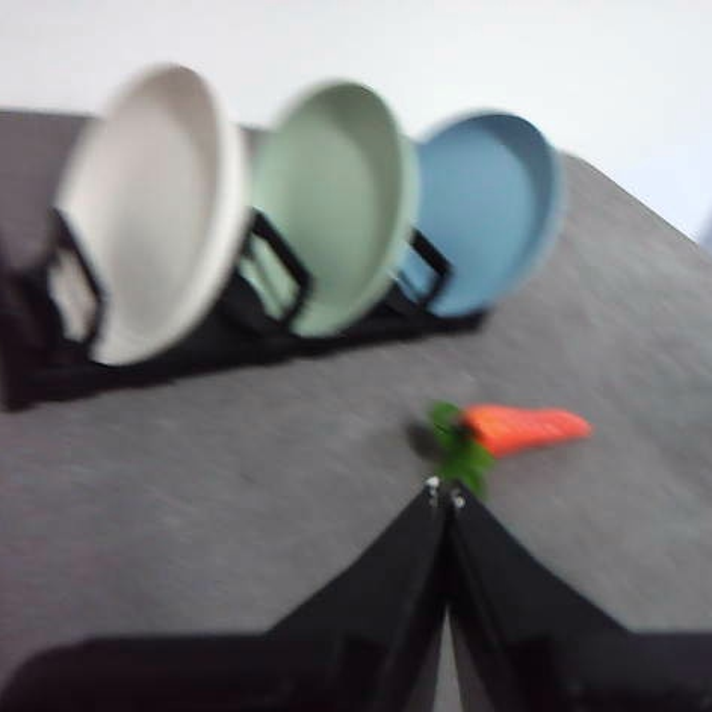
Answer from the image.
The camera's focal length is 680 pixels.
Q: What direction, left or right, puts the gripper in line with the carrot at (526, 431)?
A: right
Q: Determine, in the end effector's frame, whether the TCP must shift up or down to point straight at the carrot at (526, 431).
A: down
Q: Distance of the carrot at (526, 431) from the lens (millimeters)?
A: 540 mm
